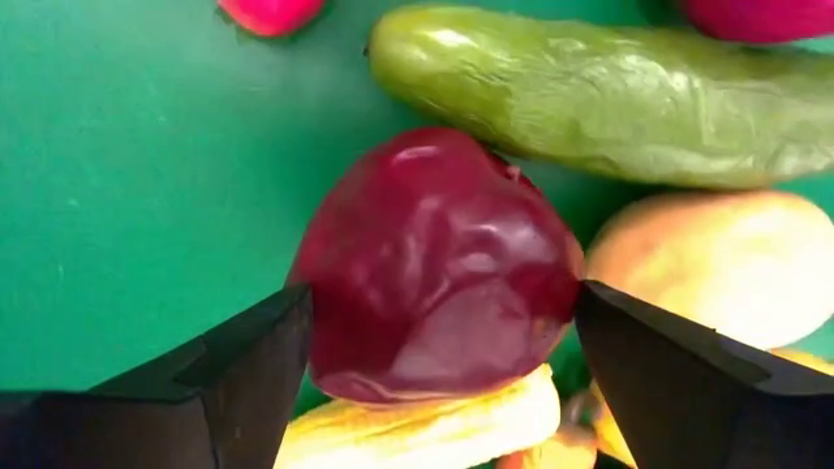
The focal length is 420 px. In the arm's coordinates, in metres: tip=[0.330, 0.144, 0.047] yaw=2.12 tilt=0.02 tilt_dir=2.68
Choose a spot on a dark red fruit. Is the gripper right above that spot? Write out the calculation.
Dark red fruit: pixel (437, 287)
Spot straight below the gripper: (455, 304)
Gap right in the image ≈ -0.006 m
Gap up in the image ≈ 0.014 m
Image right, in the arm's axes = (cos(yaw), sin(yaw)) = (cos(2.12), sin(2.12)) = (-0.522, 0.853)
Image up, in the arm's axes = (-sin(yaw), cos(yaw)) = (-0.853, -0.522)
Move = gap right × image right + gap up × image up = -0.006 × (-0.522, 0.853) + 0.014 × (-0.853, -0.522) = (-0.009, -0.012) m
Target = tip + move = (0.330, 0.144) + (-0.009, -0.012) = (0.321, 0.132) m
Length of the move = √((-0.009)² + (-0.012)²) = 0.015 m
Lined up (within 0.02 m)? 0.015 < 0.02, so yes
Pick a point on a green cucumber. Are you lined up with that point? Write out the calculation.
Green cucumber: pixel (600, 98)
Spot straight below the gripper: (455, 304)
Gap right in the image ≈ 0.039 m
Gap up in the image ≈ 0.050 m
Image right, in the arm's axes = (cos(yaw), sin(yaw)) = (cos(2.12), sin(2.12)) = (-0.522, 0.853)
Image up, in the arm's axes = (-sin(yaw), cos(yaw)) = (-0.853, -0.522)
Move = gap right × image right + gap up × image up = 0.039 × (-0.522, 0.853) + 0.050 × (-0.853, -0.522) = (-0.063, 0.007) m
Target = tip + move = (0.330, 0.144) + (-0.063, 0.007) = (0.267, 0.151) m
Length of the move = √((-0.063)² + 0.007²) = 0.063 m
Lined up (within 0.02 m)? 0.063 ≥ 0.02, so no
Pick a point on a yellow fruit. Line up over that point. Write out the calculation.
Yellow fruit: pixel (417, 424)
Spot straight below the gripper: (455, 304)
Gap right in the image ≈ -0.008 m
Gap up in the image ≈ -0.063 m
Image right, in the arm's axes = (cos(yaw), sin(yaw)) = (cos(2.12), sin(2.12)) = (-0.522, 0.853)
Image up, in the arm's axes = (-sin(yaw), cos(yaw)) = (-0.853, -0.522)
Move = gap right × image right + gap up × image up = -0.008 × (-0.522, 0.853) + (-0.063) × (-0.853, -0.522) = (0.058, 0.026) m
Target = tip + move = (0.330, 0.144) + (0.058, 0.026) = (0.388, 0.170) m
Length of the move = √(0.058² + 0.026²) = 0.064 m
Lined up already (within 0.02 m)? 0.064 ≥ 0.02, so no
